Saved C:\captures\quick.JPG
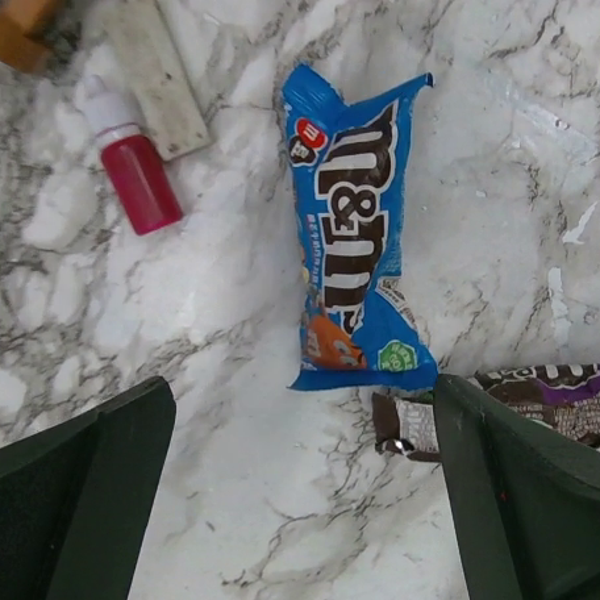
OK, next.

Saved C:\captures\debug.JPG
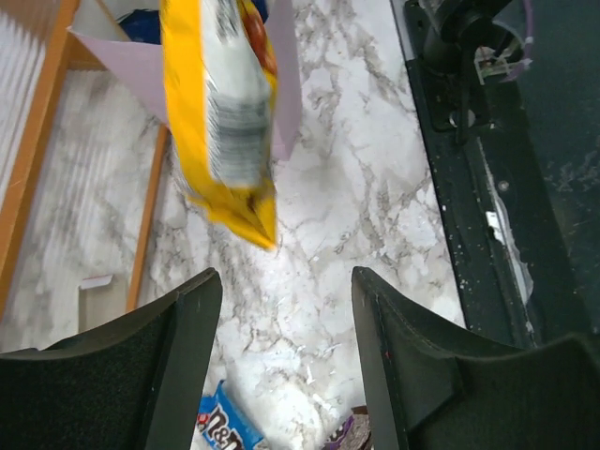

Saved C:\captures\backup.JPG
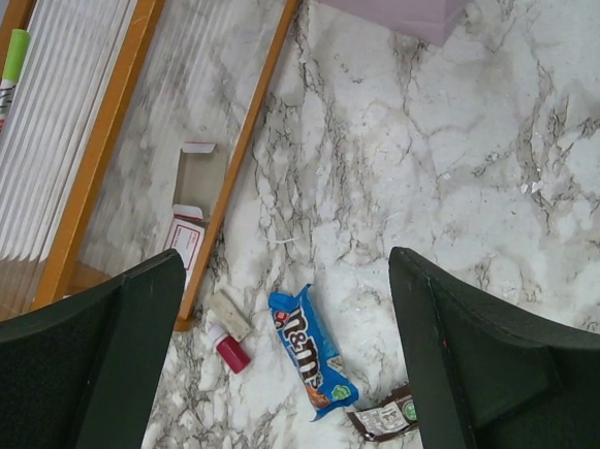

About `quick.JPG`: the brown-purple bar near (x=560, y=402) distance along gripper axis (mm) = 22
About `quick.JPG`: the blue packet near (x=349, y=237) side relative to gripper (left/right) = right
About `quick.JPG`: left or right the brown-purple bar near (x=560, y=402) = right
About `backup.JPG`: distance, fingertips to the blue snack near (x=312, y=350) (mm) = 238
